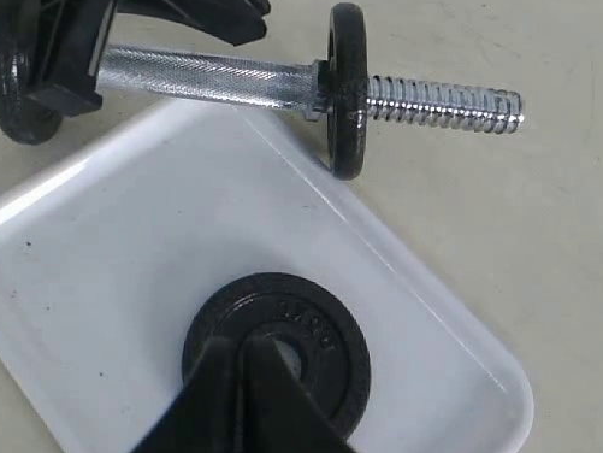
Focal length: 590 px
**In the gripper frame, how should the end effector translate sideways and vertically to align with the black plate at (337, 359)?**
Right 4.5 cm, down 9.4 cm.

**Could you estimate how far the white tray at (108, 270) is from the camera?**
Around 30.6 cm.

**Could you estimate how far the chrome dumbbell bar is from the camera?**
Around 29.7 cm.

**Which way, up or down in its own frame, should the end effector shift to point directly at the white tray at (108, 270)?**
Down.

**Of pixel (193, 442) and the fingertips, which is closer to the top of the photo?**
The fingertips.

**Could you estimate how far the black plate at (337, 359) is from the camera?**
Around 29.1 cm.

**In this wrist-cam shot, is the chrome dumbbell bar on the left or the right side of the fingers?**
Left.

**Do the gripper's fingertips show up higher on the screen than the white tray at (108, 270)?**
No.

